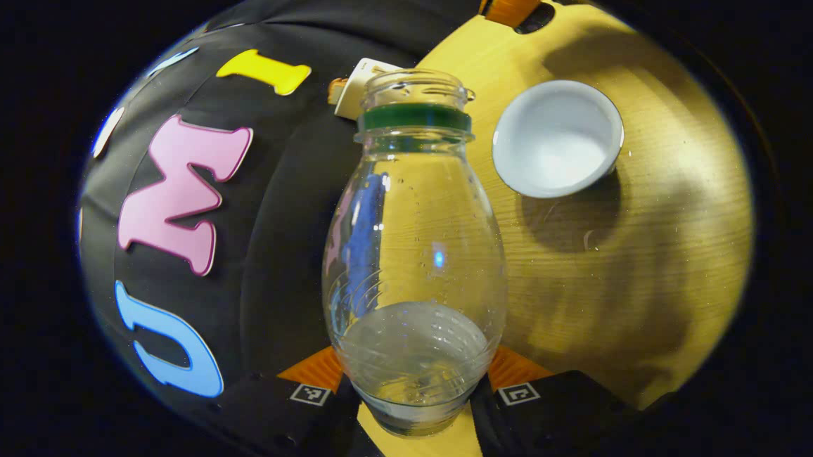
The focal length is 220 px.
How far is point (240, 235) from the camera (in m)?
0.37
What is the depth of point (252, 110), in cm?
36.8
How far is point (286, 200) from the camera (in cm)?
44.0
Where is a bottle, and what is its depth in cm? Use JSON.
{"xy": [413, 270], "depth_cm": 6.7}
